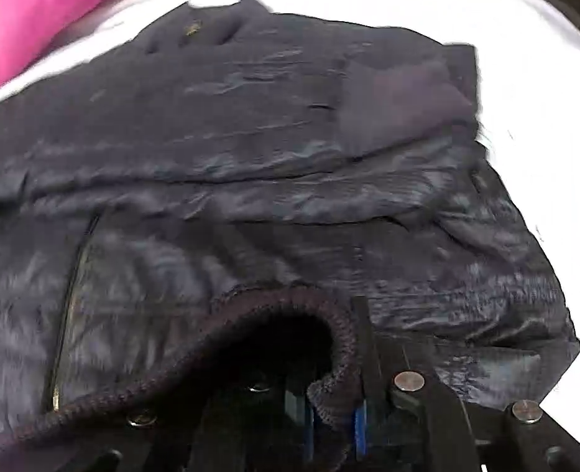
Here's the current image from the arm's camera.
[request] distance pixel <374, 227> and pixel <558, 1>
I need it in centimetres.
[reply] 99.4 cm.
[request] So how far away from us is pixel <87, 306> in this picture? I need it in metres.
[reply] 0.193 m.
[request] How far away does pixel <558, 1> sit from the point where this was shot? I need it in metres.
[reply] 0.671 m.
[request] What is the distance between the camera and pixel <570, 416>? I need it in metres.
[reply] 0.148 m.
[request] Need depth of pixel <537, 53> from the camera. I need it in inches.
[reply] 13.6 in.
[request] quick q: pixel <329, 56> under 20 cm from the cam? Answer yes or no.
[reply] No.
